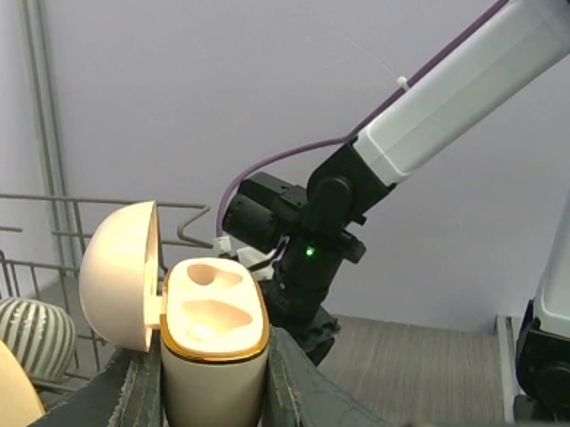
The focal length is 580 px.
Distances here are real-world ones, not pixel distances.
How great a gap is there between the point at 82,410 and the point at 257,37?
2.591ft

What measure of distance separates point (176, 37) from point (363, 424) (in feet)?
2.768

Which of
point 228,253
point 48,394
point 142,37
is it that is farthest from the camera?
point 142,37

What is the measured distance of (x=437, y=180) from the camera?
2.655ft

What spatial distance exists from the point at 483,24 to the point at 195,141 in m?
0.528

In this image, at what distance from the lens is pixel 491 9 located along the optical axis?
45.5cm

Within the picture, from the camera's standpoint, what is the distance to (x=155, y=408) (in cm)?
10.1

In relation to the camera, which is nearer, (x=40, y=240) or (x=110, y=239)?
(x=110, y=239)

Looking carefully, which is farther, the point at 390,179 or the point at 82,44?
the point at 82,44

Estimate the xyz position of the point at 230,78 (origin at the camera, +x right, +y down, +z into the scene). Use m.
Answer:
(-0.081, -0.195, 0.850)

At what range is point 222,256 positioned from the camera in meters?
0.643

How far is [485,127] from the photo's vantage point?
0.775 m

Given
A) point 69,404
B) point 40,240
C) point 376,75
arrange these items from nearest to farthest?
1. point 69,404
2. point 376,75
3. point 40,240

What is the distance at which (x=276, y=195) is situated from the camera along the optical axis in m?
0.548

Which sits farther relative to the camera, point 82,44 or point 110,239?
point 82,44

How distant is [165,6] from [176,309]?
31.93 inches

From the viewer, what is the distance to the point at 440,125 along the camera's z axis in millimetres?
469

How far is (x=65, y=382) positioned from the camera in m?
0.639

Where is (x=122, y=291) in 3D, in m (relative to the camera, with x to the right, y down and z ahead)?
(-0.031, 0.015, 0.107)

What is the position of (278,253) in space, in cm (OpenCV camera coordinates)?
(-0.7, 4.1, 57.7)

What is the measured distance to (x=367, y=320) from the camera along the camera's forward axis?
2.693 feet

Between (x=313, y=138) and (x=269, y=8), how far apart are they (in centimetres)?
18.6

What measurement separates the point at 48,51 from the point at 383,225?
23.49 inches
